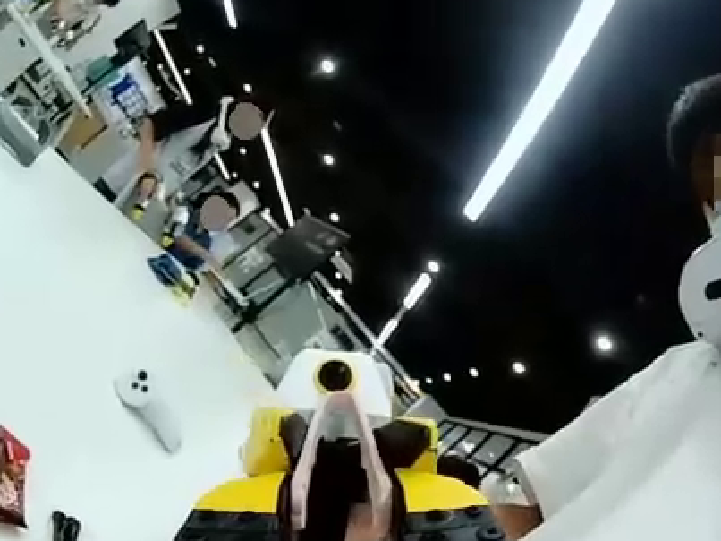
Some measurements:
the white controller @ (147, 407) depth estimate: 0.43 m.
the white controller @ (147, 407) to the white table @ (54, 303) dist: 0.20 m.
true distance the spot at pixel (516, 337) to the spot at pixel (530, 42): 3.21 m.
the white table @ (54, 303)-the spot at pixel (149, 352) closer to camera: The white table @ (54, 303).
